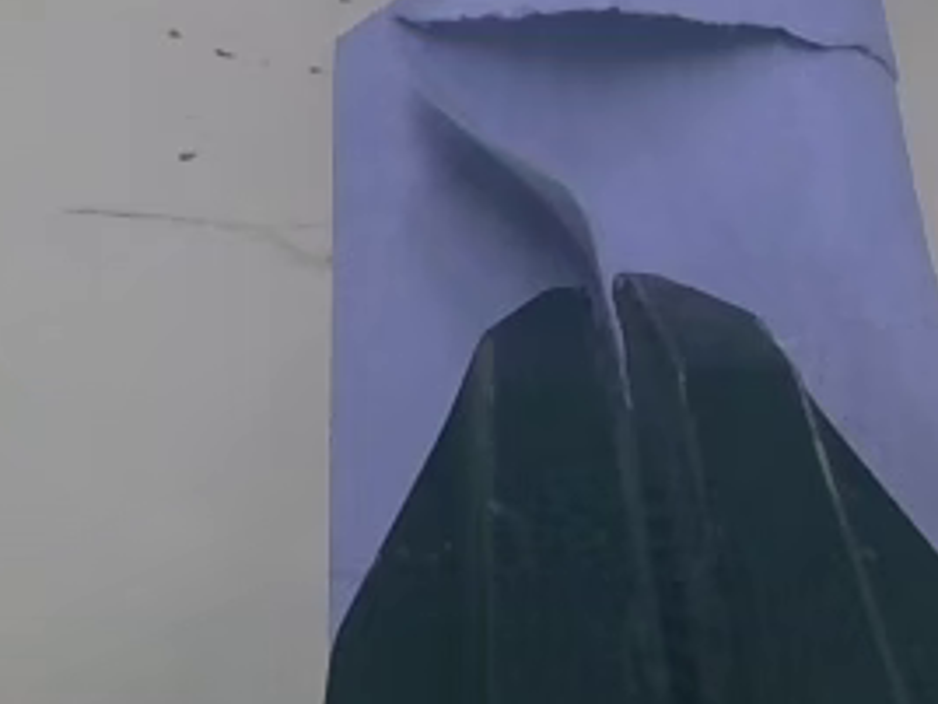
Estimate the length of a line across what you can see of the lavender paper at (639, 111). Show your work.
True size ~ 4.7 cm
Opposite edges: (333, 109), (897, 114)
Apparent size = sqrt((897 - 333)**2 + (114 - 109)**2) = 564 px
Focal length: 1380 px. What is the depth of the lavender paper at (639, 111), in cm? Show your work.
Distance = focal length * true size / apparent size = 1380 * 4.7 / 564 = 11.5 cm
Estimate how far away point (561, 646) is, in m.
0.062
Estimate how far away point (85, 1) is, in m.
0.119
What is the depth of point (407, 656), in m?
0.064
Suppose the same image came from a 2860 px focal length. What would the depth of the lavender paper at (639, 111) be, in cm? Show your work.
Distance = focal length * true size / apparent size = 2860 * 4.7 / 564 = 23.8 cm
